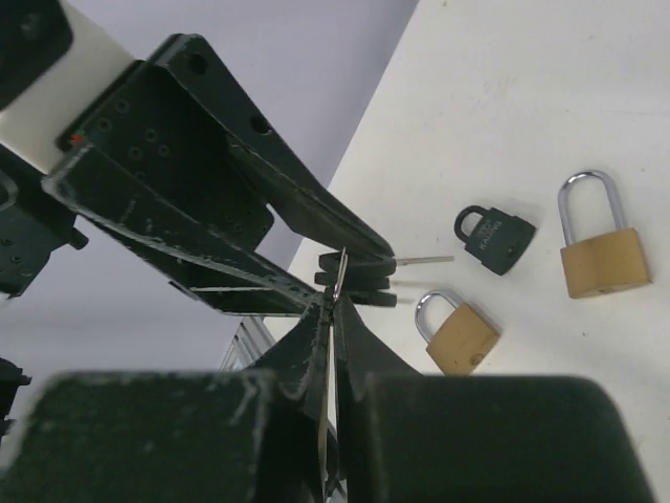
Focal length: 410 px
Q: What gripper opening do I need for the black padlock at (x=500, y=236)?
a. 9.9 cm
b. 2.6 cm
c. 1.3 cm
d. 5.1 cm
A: d
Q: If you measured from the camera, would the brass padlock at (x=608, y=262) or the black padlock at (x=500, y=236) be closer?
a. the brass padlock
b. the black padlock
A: a
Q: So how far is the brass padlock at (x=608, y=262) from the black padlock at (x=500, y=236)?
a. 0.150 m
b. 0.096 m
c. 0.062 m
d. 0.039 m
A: b
